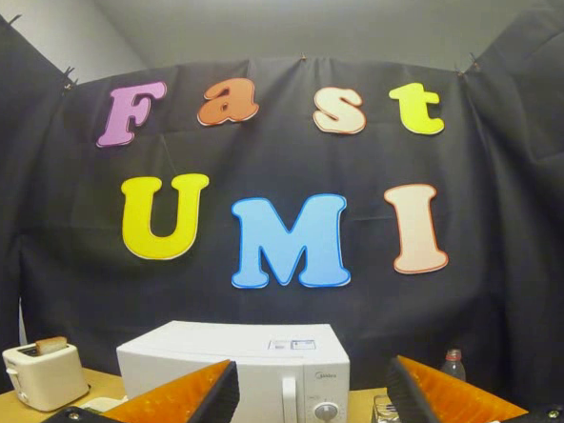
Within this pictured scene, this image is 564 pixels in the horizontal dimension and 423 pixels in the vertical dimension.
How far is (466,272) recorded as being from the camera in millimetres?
724

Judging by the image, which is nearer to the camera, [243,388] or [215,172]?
[243,388]

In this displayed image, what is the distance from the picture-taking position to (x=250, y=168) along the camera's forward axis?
97.5cm

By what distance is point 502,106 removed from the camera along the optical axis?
753 mm

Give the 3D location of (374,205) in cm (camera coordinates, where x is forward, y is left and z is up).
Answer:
(87.2, -26.6, 2.3)

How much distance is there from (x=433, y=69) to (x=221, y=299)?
4.268 ft

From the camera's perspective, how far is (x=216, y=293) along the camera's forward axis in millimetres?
869

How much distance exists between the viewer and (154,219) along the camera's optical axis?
95.2cm

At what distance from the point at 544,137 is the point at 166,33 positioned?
2740mm

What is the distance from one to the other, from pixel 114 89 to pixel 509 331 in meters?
1.719

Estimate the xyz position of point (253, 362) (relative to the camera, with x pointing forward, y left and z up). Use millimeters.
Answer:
(407, 47, -252)

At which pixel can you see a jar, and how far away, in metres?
(385,419), 0.417 metres

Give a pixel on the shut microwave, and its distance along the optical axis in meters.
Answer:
[251,385], 0.398 meters

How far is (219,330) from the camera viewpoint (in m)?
0.610

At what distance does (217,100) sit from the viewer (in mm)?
1084

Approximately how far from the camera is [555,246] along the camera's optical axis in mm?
524

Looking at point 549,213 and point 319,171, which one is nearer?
point 549,213

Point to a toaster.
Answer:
(43,375)

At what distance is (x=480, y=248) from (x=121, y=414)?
90.1cm

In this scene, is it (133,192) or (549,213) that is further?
(133,192)
